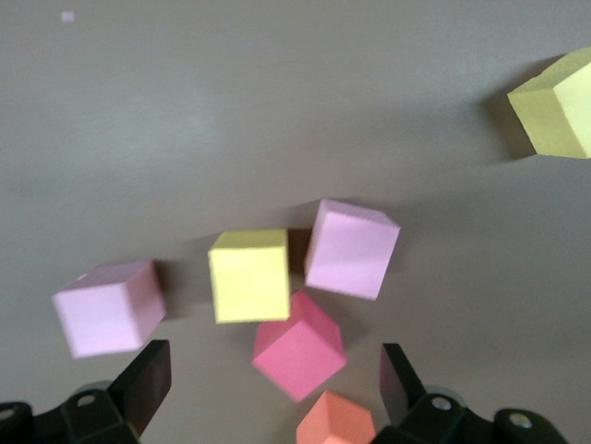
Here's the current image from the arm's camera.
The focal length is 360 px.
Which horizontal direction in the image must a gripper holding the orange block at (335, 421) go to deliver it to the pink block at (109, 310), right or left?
left

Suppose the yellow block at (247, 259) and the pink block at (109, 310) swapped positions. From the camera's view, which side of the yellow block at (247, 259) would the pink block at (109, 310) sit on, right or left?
right

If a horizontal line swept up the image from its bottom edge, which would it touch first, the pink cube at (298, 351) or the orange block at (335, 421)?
the orange block

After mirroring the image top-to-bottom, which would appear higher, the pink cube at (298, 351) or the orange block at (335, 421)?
the orange block

